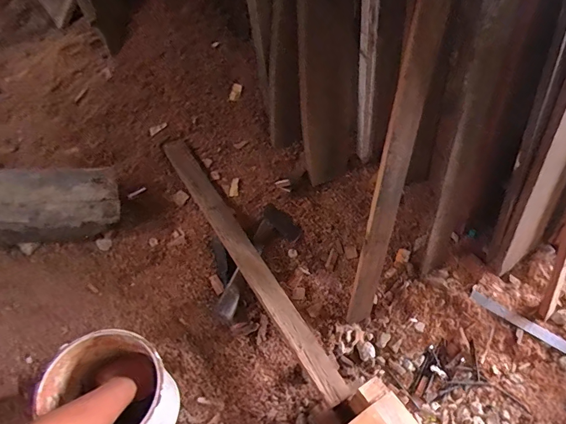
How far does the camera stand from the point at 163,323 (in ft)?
2.79

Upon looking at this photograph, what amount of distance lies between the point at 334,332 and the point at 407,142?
42.8 centimetres

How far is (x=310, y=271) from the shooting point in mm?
923

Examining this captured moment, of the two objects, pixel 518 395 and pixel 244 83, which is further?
pixel 244 83

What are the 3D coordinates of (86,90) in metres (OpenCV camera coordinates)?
(-0.515, -0.317, 1.128)

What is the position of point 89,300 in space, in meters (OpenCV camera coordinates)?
(-0.403, 0.187, 0.867)

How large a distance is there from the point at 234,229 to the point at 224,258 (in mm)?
71

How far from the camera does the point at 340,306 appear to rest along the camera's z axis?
2.968 ft

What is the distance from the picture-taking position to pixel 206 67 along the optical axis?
3.334 ft

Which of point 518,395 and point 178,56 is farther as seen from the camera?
point 178,56

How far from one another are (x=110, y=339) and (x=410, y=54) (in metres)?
0.68

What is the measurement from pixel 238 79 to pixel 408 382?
79.7cm

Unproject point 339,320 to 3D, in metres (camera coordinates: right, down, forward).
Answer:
(0.128, 0.246, 0.890)

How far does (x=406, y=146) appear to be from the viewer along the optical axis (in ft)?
2.37

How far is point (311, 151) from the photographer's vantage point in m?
1.02

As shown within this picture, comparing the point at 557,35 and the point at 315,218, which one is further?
the point at 315,218

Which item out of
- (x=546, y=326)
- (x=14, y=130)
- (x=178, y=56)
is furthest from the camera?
(x=14, y=130)

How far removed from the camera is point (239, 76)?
1.01 m

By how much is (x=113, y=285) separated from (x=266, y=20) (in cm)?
65.5

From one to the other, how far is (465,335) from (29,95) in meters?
1.34

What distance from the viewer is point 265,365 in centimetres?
81.9

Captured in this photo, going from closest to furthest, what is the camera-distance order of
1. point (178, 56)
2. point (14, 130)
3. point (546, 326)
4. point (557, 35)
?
point (557, 35) < point (546, 326) < point (178, 56) < point (14, 130)

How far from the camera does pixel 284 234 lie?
0.95 meters
